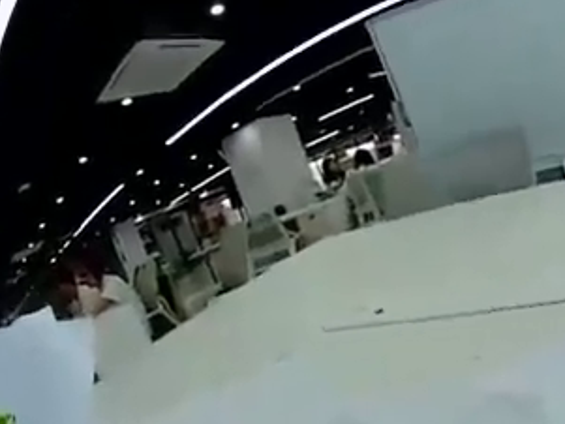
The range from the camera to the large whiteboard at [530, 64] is 93 cm.
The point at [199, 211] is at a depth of 515 cm.
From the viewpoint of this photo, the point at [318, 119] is 517 cm away.
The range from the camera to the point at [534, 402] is 16 cm.
